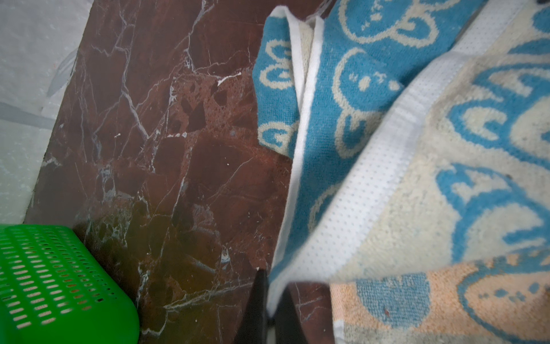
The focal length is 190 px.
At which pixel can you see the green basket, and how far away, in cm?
(59,268), 19.1 cm

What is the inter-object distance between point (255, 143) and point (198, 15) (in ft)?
0.490

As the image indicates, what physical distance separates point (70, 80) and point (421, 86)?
1.461 ft

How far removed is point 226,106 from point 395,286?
7.26 inches

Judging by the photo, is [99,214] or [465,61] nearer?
[465,61]

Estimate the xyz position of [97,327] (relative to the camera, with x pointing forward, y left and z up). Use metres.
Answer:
(0.165, 0.152, -0.125)

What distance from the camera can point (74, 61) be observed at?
293 millimetres

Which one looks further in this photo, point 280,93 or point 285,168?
point 285,168

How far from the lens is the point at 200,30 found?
0.201 metres

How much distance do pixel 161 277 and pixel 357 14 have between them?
0.909ft

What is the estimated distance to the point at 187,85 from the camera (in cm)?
20.3

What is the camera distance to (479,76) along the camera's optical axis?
9.9 cm

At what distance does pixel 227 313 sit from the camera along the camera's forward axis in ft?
0.552

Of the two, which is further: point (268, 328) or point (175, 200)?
point (175, 200)

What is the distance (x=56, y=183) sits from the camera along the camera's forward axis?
0.957 ft

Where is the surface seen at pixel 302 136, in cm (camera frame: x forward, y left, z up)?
(12.1, -1.8, 2.0)

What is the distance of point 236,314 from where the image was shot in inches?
6.49

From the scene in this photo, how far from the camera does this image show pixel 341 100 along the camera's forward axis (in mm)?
117
